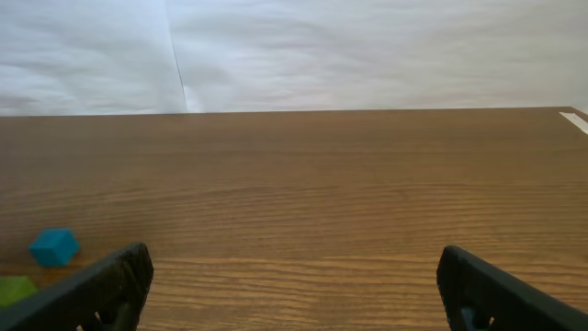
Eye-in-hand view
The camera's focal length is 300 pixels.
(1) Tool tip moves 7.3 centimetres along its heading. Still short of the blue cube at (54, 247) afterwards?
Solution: yes
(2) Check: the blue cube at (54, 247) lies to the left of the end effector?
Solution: yes
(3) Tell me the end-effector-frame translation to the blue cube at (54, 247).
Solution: left by 24.3 centimetres; down by 13.8 centimetres; forward by 14.9 centimetres
